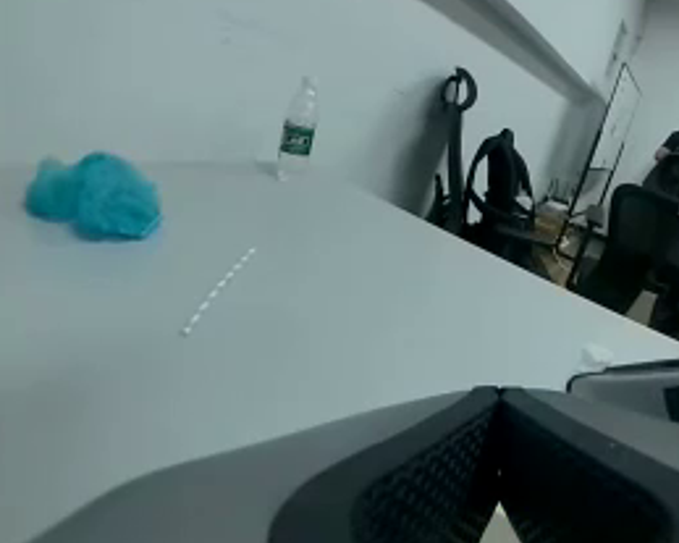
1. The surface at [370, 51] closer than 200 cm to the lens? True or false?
true
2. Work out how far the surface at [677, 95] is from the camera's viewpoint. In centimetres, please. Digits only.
286.0
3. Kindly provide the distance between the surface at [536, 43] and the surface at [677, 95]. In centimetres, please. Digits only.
273.8
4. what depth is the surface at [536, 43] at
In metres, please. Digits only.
1.773
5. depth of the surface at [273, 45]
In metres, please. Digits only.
0.982
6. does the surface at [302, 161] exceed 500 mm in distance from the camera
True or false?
true
